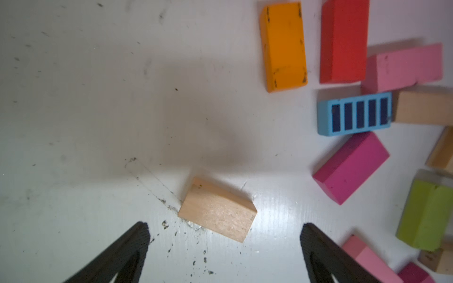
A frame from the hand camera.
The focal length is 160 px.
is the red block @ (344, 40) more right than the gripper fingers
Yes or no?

yes

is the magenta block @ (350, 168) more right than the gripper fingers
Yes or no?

yes

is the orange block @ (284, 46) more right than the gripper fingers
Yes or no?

yes

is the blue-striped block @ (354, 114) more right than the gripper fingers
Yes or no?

yes

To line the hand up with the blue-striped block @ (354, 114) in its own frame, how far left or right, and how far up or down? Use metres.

0.106 m to the right / 0.048 m up

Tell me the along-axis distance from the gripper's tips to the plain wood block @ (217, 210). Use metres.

about 0.027 m

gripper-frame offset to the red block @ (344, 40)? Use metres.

0.092 m to the right / 0.098 m up / 0.080 m forward

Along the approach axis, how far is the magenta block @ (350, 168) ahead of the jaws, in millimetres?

about 47 mm

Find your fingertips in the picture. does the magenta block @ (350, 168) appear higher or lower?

higher

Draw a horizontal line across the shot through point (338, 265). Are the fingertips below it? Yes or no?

no

